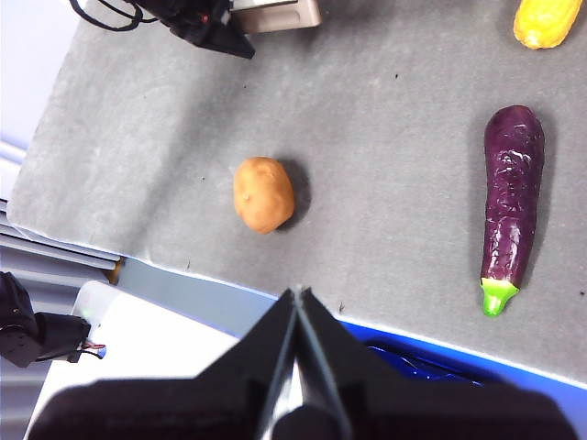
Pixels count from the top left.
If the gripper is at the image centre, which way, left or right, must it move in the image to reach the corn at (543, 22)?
right
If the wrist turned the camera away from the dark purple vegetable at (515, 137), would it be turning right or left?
left
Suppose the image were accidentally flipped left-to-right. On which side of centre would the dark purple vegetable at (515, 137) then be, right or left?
left
